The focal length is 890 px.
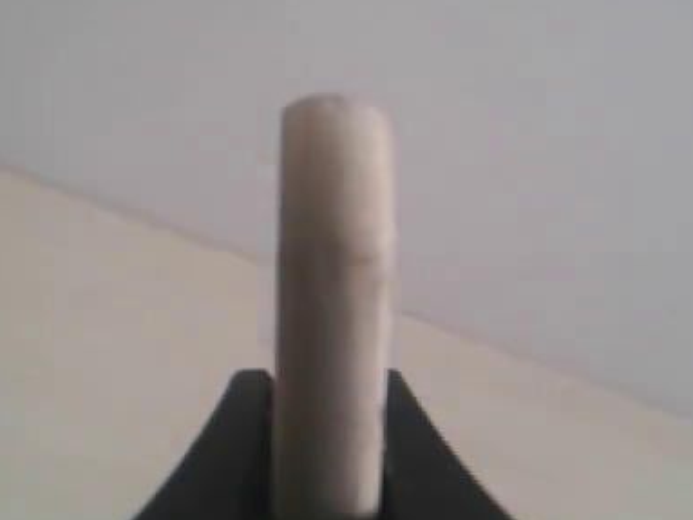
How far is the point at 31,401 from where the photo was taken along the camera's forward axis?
41.9 centimetres

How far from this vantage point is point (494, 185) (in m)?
0.509

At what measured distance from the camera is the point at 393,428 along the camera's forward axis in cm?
10.0

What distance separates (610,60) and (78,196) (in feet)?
0.995

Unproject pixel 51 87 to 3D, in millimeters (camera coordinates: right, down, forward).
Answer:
(-157, -91, 464)

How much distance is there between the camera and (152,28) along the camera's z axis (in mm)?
442

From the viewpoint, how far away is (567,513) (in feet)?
1.741

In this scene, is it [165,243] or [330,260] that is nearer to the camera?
[330,260]

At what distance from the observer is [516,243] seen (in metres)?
0.538

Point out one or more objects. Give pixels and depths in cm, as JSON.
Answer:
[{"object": "paint brush", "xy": [333, 260], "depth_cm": 8.1}]

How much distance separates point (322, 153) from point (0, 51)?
420 mm

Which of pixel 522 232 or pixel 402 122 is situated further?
pixel 522 232

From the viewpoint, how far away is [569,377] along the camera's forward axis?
0.620 meters

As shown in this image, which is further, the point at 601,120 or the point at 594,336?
the point at 594,336

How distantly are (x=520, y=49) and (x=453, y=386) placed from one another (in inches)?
8.72

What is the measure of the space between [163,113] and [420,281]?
19.1cm

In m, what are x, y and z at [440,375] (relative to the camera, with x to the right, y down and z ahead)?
(0.059, 0.072, 0.572)

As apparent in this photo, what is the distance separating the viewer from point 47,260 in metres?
0.493
